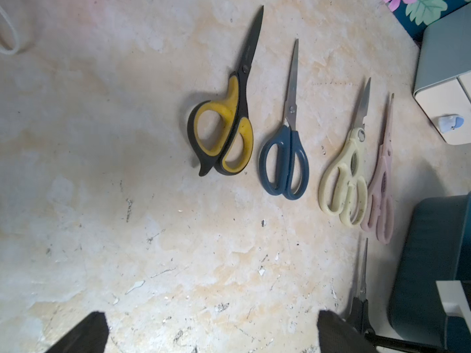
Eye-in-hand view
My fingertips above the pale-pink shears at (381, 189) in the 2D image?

no

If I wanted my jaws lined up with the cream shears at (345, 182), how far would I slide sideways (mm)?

158 mm right

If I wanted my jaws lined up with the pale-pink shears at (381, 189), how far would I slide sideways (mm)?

244 mm right

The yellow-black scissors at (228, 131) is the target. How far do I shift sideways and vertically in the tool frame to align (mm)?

11 mm right, 48 mm up

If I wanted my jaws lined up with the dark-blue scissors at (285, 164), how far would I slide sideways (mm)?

71 mm right

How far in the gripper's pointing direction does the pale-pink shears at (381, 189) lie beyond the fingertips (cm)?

roughly 23.3 cm

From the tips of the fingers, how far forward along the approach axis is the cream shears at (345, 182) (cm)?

roughly 18.7 cm

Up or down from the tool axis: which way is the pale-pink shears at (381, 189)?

down

